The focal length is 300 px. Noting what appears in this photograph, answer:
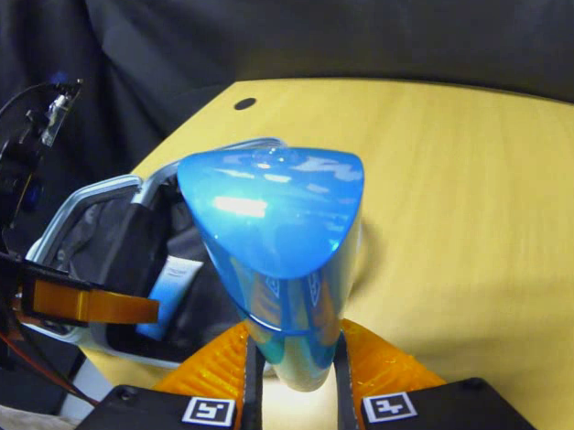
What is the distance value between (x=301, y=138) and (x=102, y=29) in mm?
778

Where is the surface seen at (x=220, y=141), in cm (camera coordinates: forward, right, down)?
(57.3, -13.7, -16.9)

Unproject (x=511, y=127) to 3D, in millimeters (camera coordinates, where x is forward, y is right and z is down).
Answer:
(376, 386, -164)

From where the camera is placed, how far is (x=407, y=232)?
0.329m

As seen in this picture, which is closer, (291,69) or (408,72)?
(408,72)

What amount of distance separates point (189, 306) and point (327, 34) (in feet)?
2.004

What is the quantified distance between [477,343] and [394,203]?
0.729 ft

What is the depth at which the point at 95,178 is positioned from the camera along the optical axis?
2.658ft

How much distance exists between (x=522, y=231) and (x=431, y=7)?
0.458 meters

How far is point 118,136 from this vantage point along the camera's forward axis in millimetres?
838

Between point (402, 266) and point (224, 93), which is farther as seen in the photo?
point (224, 93)

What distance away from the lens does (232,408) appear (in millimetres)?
65

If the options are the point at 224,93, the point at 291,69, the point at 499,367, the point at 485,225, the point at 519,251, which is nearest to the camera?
the point at 499,367

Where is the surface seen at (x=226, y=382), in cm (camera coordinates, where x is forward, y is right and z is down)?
(8.6, -2.1, 6.7)

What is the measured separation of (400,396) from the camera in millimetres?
66

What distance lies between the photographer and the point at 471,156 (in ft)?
1.208

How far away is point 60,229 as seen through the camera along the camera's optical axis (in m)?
0.419

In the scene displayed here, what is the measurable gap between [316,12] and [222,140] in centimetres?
36.5

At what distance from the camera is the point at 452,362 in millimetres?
219

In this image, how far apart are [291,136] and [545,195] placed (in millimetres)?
436

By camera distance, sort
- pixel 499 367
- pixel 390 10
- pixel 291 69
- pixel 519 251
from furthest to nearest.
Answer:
pixel 291 69, pixel 390 10, pixel 519 251, pixel 499 367

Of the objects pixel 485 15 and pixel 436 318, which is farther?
pixel 485 15

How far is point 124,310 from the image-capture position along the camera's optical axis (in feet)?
0.803
